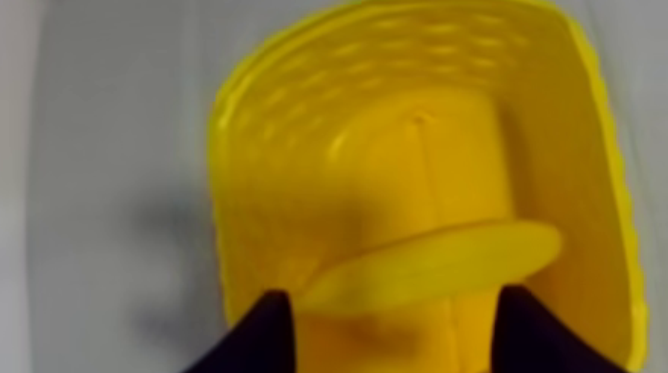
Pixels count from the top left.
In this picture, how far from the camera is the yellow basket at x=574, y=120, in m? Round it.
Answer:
The camera is 0.25 metres from the yellow basket at x=574, y=120.
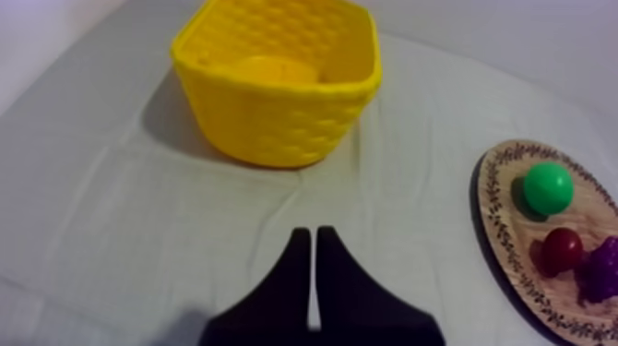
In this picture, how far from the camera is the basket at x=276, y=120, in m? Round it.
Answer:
The camera is 0.29 metres from the basket at x=276, y=120.
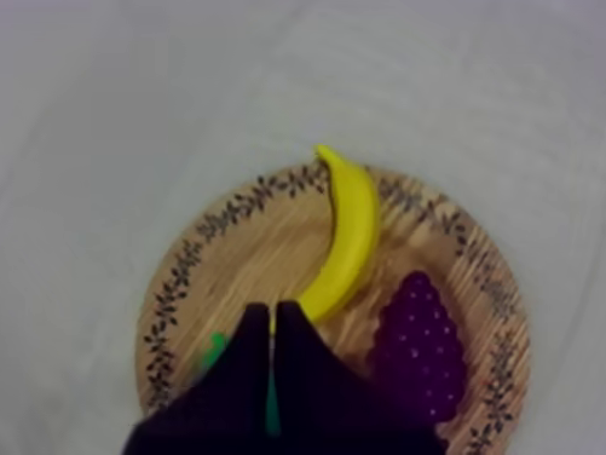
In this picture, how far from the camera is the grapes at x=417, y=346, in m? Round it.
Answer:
The camera is 0.32 metres from the grapes at x=417, y=346.
